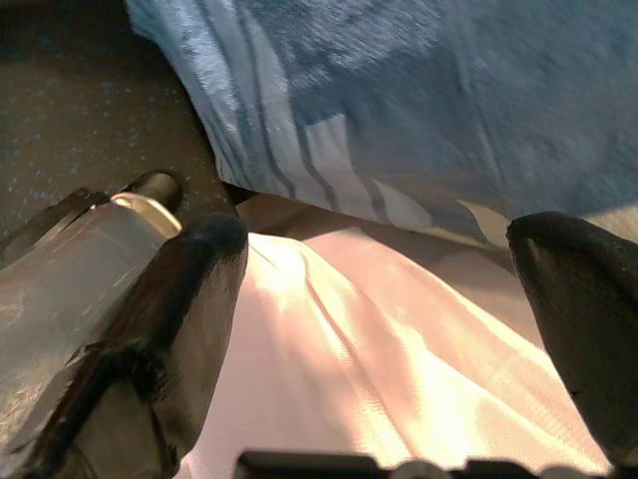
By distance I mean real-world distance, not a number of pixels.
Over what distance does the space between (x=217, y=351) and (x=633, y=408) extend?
7.4 cm

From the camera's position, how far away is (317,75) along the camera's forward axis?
216 millimetres

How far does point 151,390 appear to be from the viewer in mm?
60

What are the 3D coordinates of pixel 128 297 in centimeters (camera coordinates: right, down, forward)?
(-3.1, 1.0, 6.5)

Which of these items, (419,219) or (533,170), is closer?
(533,170)

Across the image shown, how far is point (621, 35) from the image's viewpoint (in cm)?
11.6

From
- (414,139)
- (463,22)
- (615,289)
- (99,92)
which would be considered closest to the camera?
(615,289)

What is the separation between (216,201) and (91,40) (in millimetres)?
254

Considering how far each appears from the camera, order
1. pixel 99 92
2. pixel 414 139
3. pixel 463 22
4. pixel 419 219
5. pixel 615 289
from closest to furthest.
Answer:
pixel 615 289
pixel 463 22
pixel 414 139
pixel 419 219
pixel 99 92

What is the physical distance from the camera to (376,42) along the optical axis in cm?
17.6

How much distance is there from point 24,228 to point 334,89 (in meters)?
0.190

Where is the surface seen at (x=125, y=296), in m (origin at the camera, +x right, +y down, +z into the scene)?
(-0.032, 0.010, 0.066)

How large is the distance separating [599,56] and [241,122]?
0.842 ft

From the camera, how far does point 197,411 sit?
72 millimetres

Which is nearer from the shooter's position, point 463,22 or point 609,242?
point 609,242

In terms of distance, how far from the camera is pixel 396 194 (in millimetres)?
248

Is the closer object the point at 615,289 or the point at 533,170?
the point at 615,289

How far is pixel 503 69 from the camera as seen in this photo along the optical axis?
14.2 cm

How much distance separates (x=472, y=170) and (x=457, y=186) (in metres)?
0.019

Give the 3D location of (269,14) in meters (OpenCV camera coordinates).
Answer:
(-0.028, -0.122, 0.221)

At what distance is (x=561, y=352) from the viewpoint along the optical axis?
0.276ft

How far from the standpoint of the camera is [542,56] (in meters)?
0.132

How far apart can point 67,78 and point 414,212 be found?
0.490 metres
